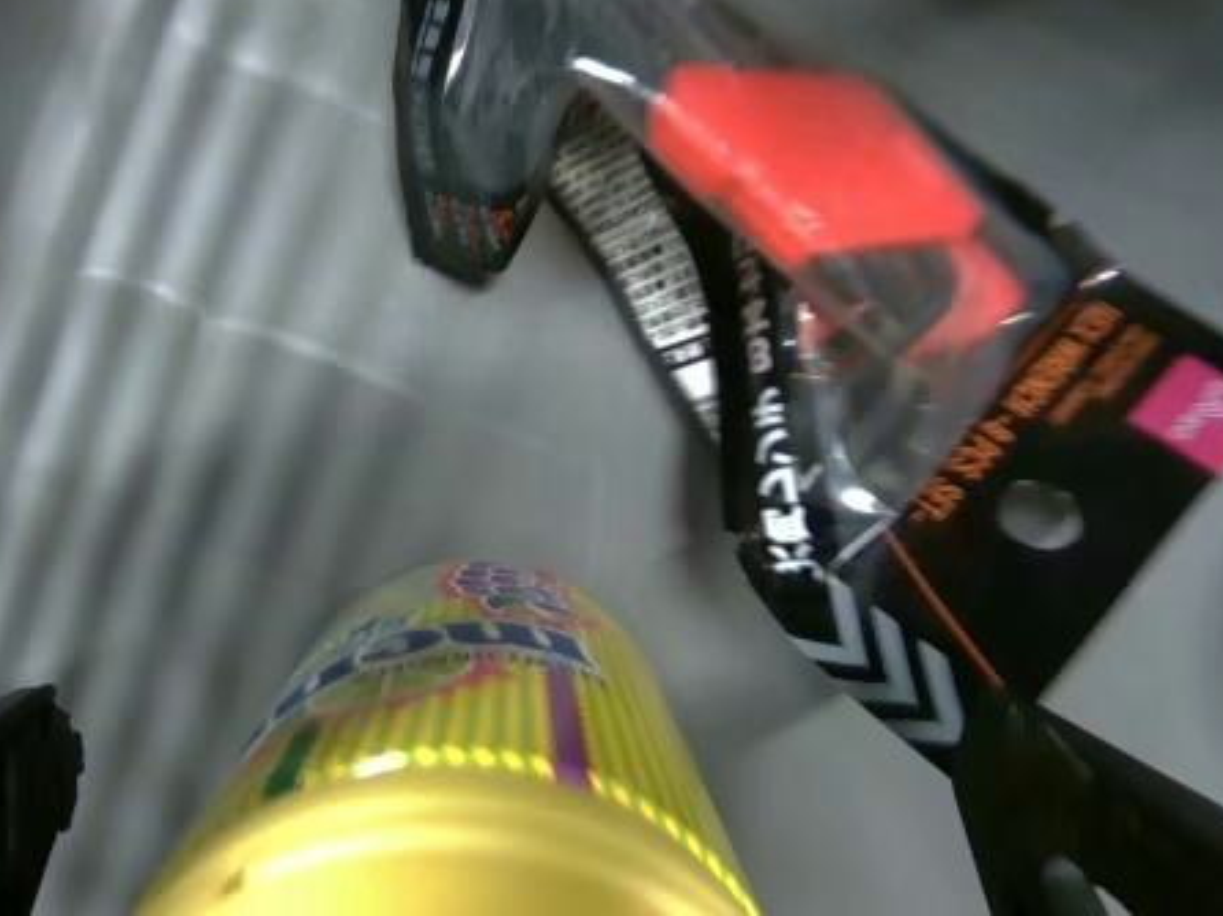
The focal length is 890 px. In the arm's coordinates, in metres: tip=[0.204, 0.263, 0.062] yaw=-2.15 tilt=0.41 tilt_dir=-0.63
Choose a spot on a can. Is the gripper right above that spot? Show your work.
Can: pixel (467, 780)
Going straight down, the gripper lands at: (502, 626)
Error right in the image ≈ -0.004 m
Error up in the image ≈ 0.011 m (measured in the arm's xy plane; from this camera angle, the point appears below the landing spot)
Image right, in the arm's axes = (cos(yaw), sin(yaw)) = (cos(-2.15), sin(-2.15)) = (-0.547, -0.837)
Image up, in the arm's axes = (-sin(yaw), cos(yaw)) = (0.837, -0.547)
Move = error right · image right + error up · image up = -0.004 · (-0.547, -0.837) + 0.011 · (0.837, -0.547) = (0.011, -0.003) m
Goal = tip + move = (0.204, 0.263) + (0.011, -0.003) = (0.215, 0.260) m
Length of the move = √(0.011² + (-0.003)²) = 0.011 m
Lined up (within 0.02 m)? 0.011 < 0.02, so yes
